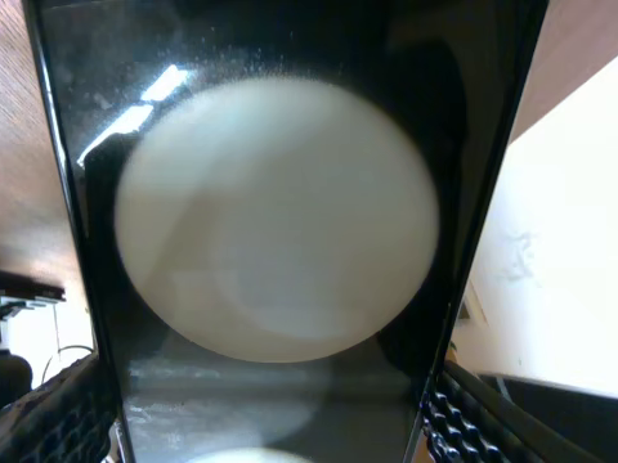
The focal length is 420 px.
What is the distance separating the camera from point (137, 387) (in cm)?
8.6

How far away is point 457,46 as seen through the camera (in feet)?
0.20

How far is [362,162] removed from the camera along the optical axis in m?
0.07

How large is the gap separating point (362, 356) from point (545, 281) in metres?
0.66

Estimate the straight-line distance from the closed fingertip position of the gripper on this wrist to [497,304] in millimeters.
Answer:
792

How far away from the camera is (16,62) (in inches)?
8.19

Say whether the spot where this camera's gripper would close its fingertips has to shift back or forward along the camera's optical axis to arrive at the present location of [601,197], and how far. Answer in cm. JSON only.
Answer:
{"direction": "forward", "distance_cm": 41.8}

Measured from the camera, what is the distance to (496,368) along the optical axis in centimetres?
87.6

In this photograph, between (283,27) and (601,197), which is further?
(601,197)

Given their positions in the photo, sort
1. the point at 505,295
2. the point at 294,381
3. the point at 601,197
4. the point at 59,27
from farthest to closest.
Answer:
the point at 505,295, the point at 601,197, the point at 294,381, the point at 59,27

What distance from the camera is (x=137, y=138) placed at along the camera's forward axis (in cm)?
6.4

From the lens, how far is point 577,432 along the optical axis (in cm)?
76.5

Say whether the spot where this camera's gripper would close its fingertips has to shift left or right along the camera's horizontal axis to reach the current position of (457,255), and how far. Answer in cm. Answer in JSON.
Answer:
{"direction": "right", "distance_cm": 3.5}

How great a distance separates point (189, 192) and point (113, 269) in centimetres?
2.2

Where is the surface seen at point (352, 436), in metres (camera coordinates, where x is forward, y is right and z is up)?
(0.097, 0.010, -0.047)

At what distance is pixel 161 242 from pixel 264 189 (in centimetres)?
2.1

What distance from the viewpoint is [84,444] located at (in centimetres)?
7.9

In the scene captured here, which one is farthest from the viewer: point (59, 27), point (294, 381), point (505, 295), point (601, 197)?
point (505, 295)

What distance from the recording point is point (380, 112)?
66 millimetres

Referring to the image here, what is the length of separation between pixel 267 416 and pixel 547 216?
623 mm

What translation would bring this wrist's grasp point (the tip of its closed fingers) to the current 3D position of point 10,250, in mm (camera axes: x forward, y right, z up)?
(352, -330, 13)

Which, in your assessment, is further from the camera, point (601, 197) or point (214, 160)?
point (601, 197)

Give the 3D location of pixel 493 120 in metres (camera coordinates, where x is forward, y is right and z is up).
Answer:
(0.067, 0.029, 0.017)

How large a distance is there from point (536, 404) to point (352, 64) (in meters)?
0.99

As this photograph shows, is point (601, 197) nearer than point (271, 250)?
No

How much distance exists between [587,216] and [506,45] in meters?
0.57

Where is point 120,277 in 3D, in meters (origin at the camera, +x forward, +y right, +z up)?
(0.075, -0.035, -0.008)
